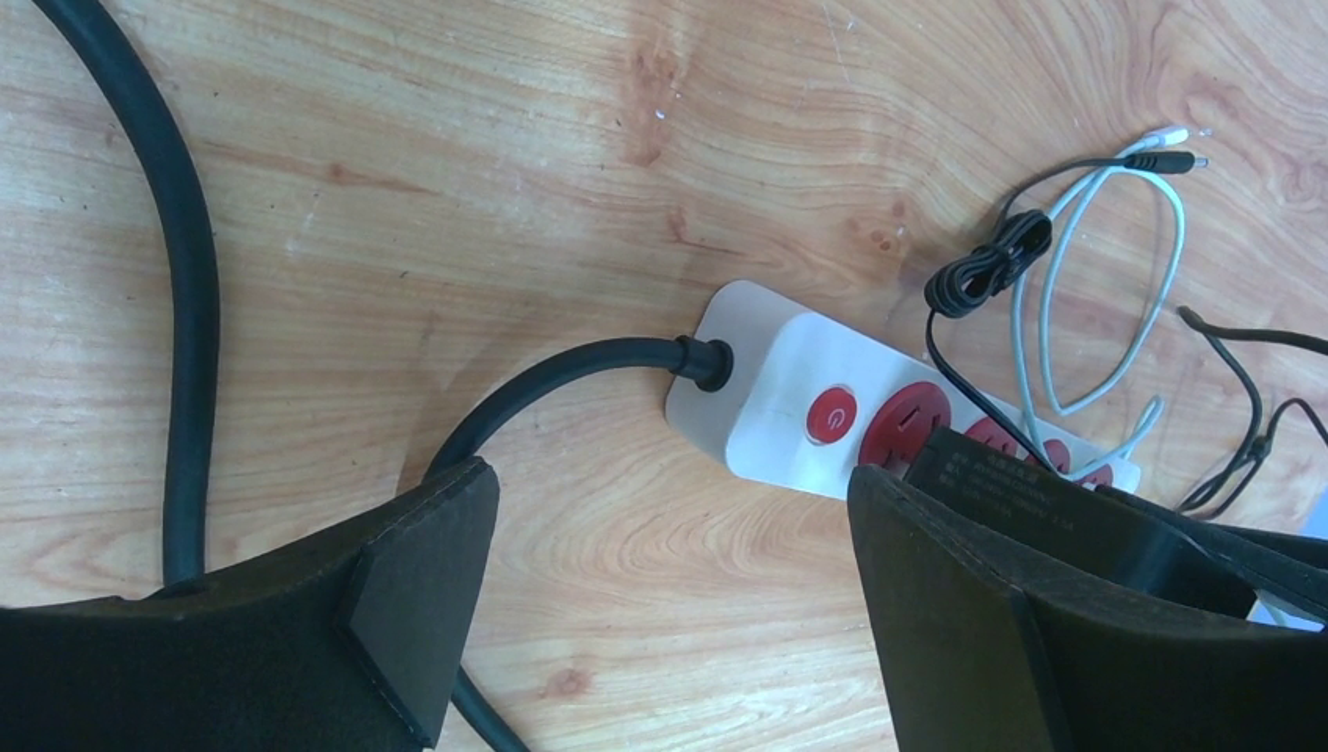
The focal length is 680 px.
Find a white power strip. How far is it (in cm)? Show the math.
Location: (827, 406)
Edge pixels: (810, 491), (880, 344)
Apparent size = sqrt((880 - 810)**2 + (491 - 344)**2) = 163 px
Physical size ~ 4.4 cm
Depth = focal length * physical size / apparent size = 680 * 4.4 / 163 = 18.4 cm
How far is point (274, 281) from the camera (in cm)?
12.8
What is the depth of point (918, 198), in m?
0.208
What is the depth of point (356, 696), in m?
0.084
